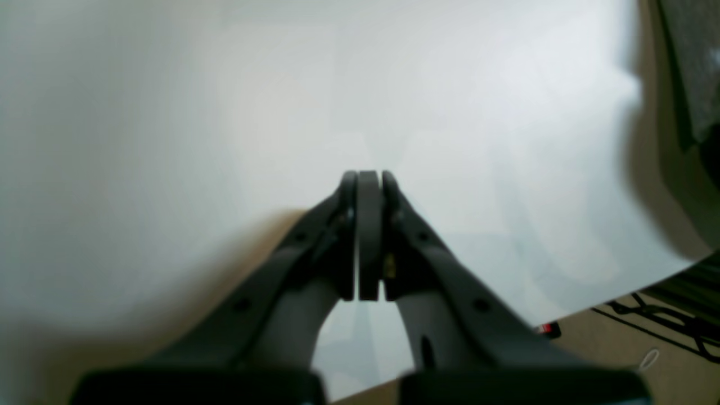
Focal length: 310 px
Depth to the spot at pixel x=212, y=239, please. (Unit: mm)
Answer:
About 161 millimeters from the camera.
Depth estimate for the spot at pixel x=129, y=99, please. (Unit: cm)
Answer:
Estimated at 15 centimeters.
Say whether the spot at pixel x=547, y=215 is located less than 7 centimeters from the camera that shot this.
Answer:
no
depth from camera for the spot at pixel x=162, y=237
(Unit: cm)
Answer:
16 centimeters from the camera.
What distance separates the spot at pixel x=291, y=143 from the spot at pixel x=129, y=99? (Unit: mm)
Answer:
approx 84 millimeters
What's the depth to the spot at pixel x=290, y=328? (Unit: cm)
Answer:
About 7 centimeters.
